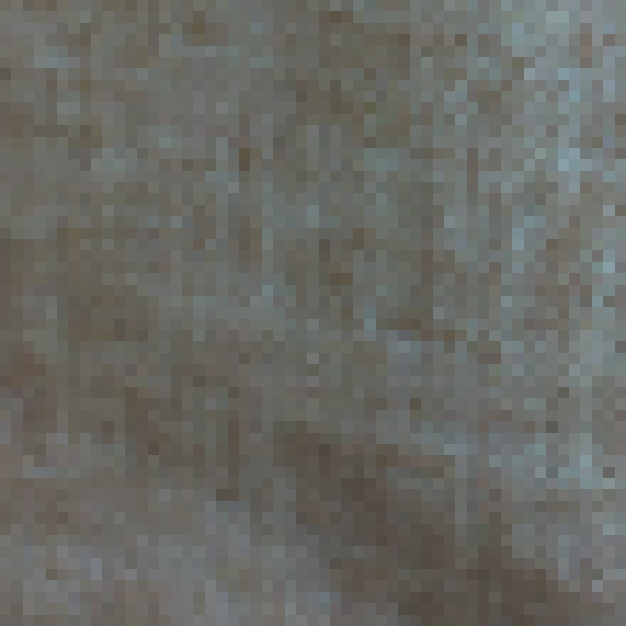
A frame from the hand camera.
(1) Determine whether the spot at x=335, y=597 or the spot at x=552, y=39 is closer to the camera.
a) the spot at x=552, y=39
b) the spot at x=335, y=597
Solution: a)
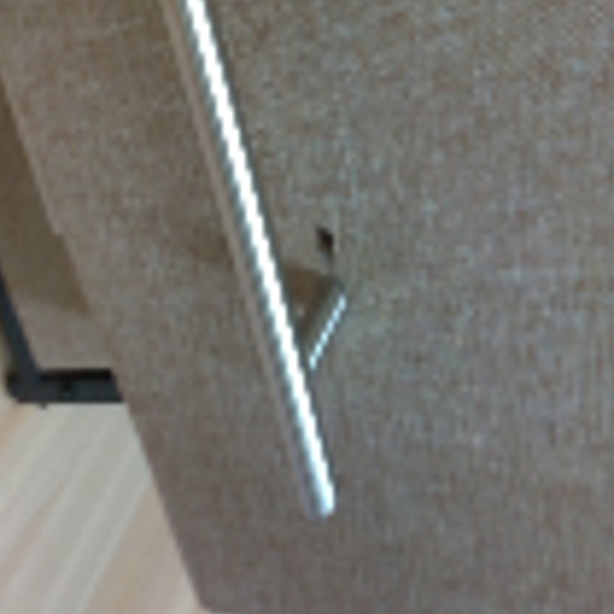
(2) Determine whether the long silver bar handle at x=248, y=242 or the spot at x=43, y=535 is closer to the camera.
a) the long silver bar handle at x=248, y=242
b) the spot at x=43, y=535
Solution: a)
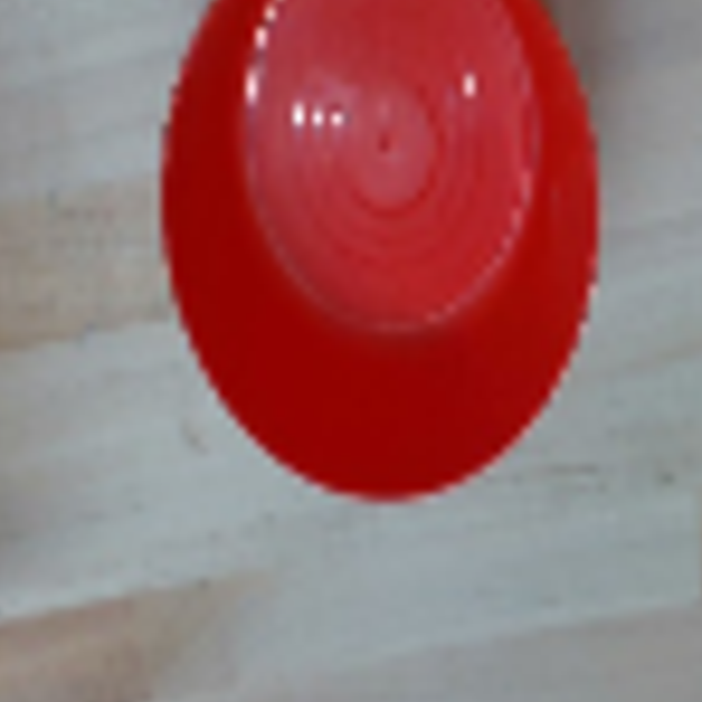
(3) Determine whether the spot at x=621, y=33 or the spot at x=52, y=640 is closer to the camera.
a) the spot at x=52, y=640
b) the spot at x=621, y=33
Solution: b)
